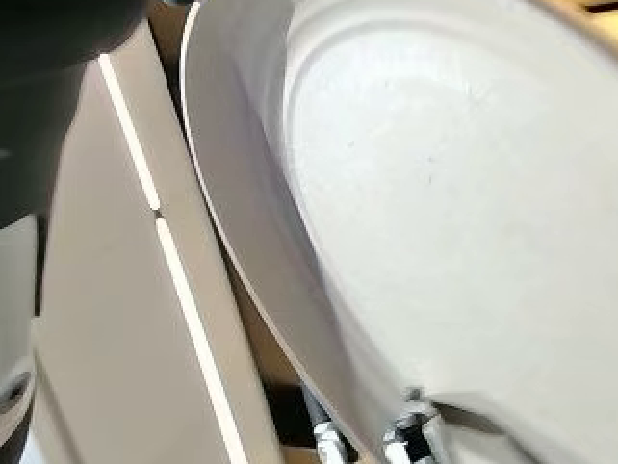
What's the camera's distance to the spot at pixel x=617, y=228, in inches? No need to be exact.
5

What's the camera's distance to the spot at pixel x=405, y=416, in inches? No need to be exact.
9

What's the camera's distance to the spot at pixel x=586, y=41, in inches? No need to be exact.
4

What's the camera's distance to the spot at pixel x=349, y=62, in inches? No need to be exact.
6

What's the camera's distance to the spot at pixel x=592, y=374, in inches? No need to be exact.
7

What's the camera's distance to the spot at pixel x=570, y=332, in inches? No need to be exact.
7

